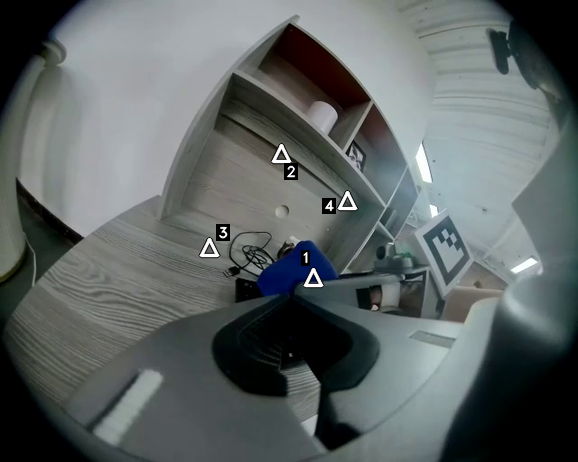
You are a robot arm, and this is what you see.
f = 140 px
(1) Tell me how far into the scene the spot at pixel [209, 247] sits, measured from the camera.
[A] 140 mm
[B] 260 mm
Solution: B
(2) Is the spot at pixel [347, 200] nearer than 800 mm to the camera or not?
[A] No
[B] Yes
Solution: B
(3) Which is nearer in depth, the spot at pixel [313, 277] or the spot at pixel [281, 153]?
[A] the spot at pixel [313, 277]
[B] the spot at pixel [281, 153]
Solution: A
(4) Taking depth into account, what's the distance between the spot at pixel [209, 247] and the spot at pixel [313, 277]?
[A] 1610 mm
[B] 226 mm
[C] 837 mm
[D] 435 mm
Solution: B
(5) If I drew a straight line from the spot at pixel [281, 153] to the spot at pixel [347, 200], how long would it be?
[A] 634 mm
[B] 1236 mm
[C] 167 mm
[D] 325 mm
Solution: D
